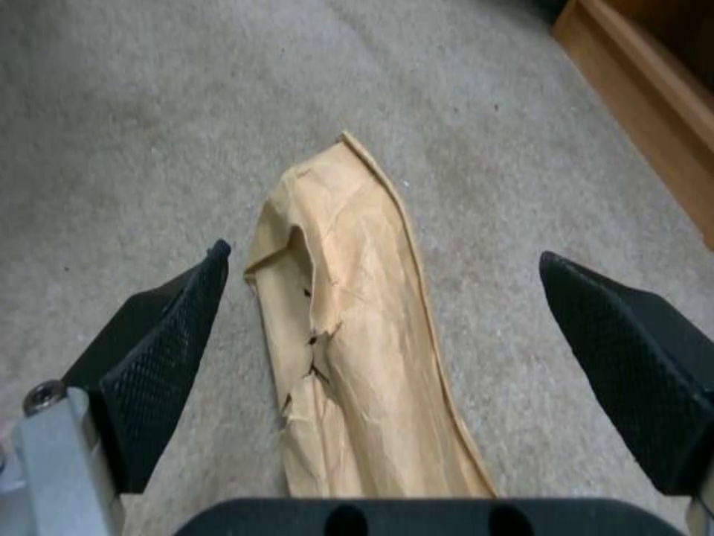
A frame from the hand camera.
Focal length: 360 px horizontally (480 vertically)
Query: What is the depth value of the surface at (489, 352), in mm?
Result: 232 mm
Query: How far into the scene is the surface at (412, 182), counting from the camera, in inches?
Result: 11.4 in
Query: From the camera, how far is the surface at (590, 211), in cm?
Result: 37.6 cm
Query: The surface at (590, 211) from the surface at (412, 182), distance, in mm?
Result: 218 mm
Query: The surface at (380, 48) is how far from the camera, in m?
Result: 0.373 m
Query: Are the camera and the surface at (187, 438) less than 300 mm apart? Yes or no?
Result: Yes
